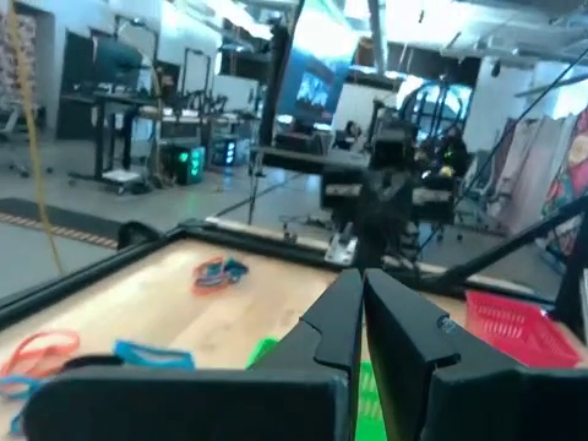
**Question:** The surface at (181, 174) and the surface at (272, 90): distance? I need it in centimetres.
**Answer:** approx. 333.6 cm

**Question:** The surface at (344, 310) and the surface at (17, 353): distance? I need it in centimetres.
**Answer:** approx. 41.9 cm

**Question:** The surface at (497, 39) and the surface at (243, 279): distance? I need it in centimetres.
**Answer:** approx. 459.4 cm

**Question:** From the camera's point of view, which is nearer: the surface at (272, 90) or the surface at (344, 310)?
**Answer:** the surface at (344, 310)

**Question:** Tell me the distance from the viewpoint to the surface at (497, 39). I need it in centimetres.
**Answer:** approx. 407.4 cm

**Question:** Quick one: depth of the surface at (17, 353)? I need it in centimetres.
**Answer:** approx. 38.5 cm

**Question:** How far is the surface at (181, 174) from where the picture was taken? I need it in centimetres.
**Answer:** approx. 440.0 cm

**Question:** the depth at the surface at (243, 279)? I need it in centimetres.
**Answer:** approx. 63.4 cm

